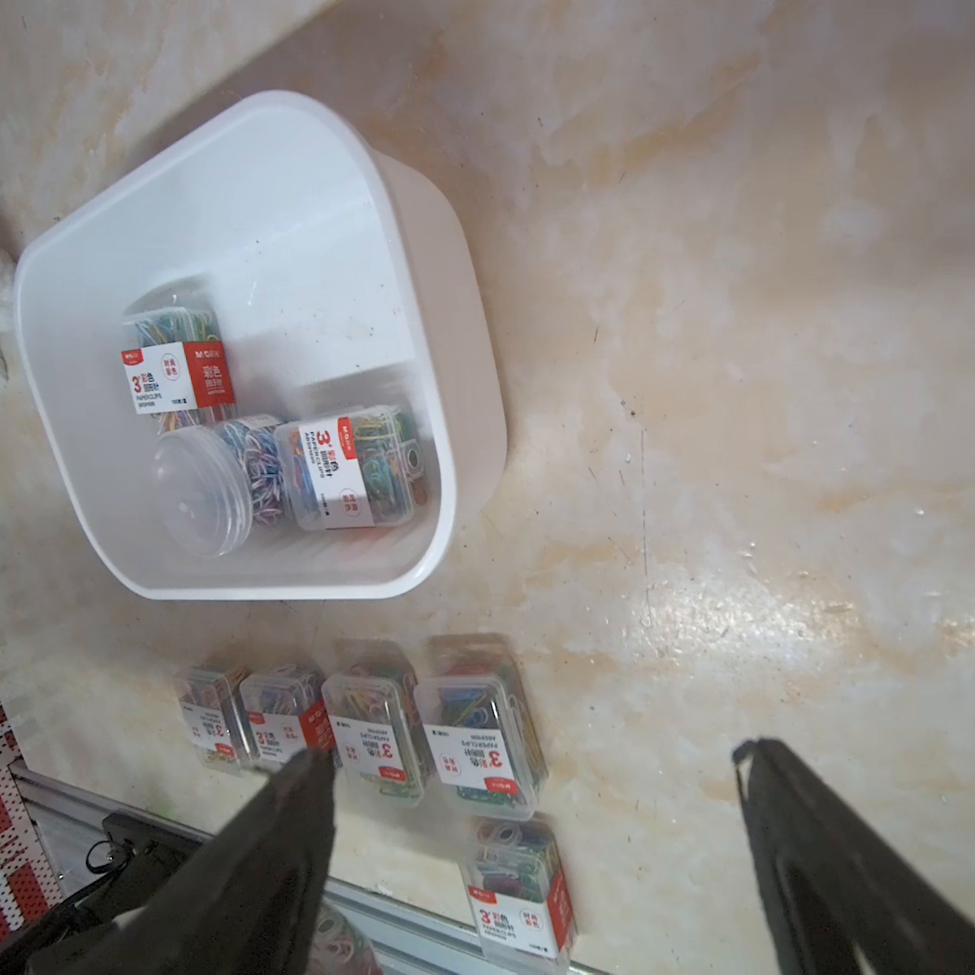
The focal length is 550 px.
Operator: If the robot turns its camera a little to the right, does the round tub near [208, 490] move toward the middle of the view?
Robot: No.
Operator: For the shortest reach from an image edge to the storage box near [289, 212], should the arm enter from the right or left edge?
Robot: Left.
